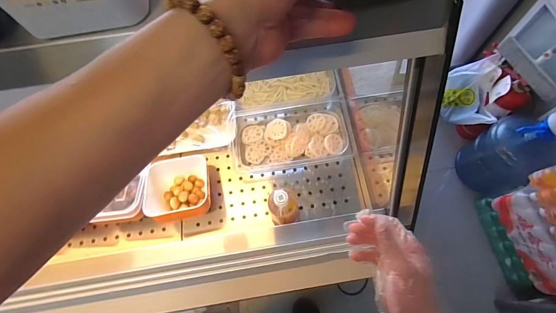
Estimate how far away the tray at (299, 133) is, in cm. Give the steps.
Endpoints: (231, 147), (347, 127)
Physical span ≈ 32.9 cm
Span in the image = √((347 - 231)² + (147 - 127)²) = 118 px
Focal length ≈ 320 px
Depth = focal length × physical span / span in the image = 320 × 32.9 / 118 = 89.2 cm
